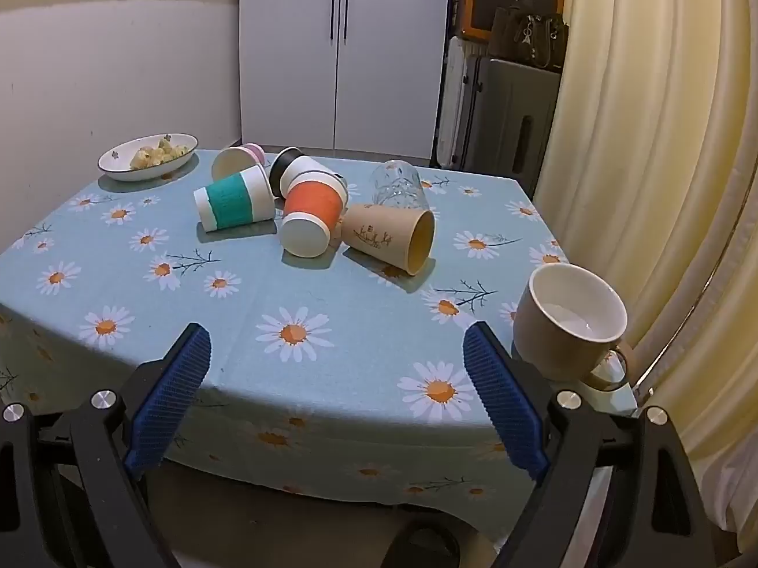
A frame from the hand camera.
need width of the brown paper cup @ x=397, y=238
Give it in m. A rough figure will do.
0.06 meters
Camera distance of the beige mug @ x=571, y=318? Give it in m. A rough figure will do.
0.27 meters
Actual length of the brown paper cup @ x=397, y=238, please. Give it in m. A rough figure will do.
0.10 meters
Estimate depth: the brown paper cup @ x=397, y=238. Give it in m. A rough figure will do.
0.35 meters
